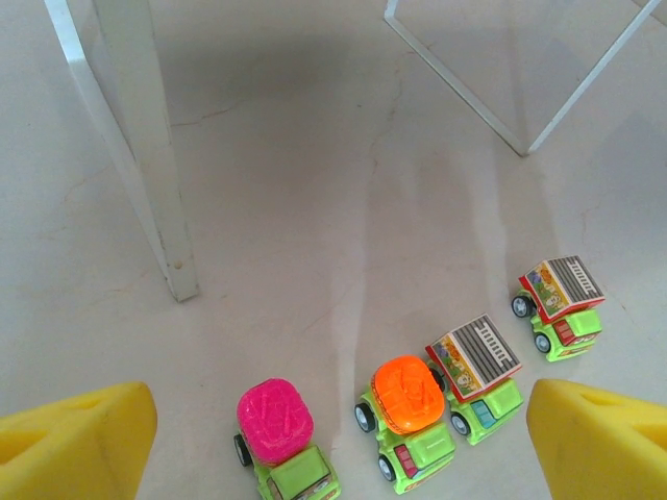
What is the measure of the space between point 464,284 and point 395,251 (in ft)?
0.15

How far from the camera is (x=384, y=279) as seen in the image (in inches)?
9.36

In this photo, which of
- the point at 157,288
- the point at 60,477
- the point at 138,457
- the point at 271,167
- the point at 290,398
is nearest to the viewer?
the point at 60,477

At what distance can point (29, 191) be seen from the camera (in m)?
0.22

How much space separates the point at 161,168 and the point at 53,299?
0.363 feet

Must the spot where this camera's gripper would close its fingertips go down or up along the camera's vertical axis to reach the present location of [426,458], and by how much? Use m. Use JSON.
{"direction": "down", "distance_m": 0.048}

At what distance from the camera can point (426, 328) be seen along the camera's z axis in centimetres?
22.6

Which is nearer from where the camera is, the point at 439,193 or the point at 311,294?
the point at 311,294

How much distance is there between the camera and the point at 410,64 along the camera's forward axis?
0.37 meters

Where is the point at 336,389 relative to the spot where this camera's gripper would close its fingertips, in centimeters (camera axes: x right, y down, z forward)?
(-0.1, 3.2, 10.4)

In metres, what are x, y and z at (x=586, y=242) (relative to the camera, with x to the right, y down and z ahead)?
(0.181, -0.005, 0.292)

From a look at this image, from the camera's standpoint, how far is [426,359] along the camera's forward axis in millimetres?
216

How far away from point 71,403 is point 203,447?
10.7cm

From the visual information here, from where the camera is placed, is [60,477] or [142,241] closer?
[60,477]

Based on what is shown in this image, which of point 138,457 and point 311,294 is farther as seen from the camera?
point 311,294

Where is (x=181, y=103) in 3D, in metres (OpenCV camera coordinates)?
(-0.105, -0.101, 0.281)

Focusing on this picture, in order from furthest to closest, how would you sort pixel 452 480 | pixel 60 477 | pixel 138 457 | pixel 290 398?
pixel 452 480, pixel 290 398, pixel 138 457, pixel 60 477

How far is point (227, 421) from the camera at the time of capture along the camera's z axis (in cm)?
18.0

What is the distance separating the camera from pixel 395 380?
16.9 cm

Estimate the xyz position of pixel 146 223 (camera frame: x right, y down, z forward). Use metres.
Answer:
(-0.102, -0.014, 0.223)

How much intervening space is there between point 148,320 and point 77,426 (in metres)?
0.13

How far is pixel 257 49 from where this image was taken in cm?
33.5

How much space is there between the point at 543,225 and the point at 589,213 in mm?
50

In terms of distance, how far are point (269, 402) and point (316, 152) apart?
17.9 centimetres

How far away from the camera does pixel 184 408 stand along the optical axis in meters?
0.18

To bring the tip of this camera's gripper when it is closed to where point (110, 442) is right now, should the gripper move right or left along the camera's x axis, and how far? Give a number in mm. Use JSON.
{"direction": "left", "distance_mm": 44}

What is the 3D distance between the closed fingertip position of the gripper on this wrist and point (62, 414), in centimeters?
5.5
